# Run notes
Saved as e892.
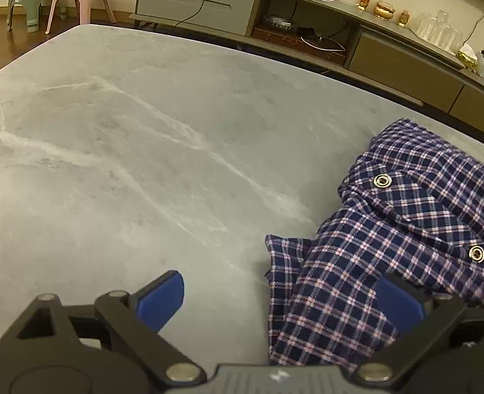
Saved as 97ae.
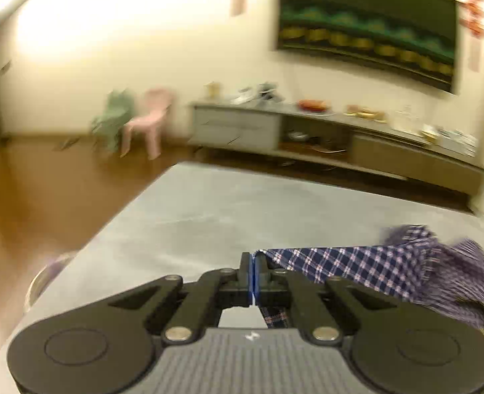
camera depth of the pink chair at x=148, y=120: 77.8 inches.
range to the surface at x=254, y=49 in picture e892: 60.8 inches.
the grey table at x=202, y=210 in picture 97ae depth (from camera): 19.8 inches.
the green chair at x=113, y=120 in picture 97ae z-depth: 79.4 inches.
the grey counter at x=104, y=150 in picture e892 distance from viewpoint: 11.0 inches.
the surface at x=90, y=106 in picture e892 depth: 12.6 inches.
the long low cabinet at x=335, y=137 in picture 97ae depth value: 67.9 inches.
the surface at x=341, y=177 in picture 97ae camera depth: 69.0 inches.
